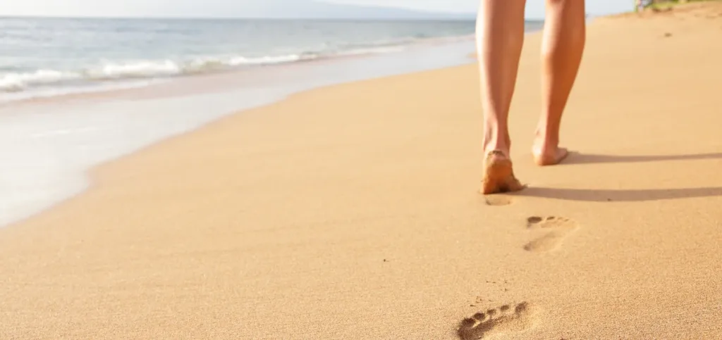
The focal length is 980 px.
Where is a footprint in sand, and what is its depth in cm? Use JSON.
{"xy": [548, 232], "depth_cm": 326.9}
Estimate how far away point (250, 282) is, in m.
3.044
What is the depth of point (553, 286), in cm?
286.8
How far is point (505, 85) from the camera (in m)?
3.670
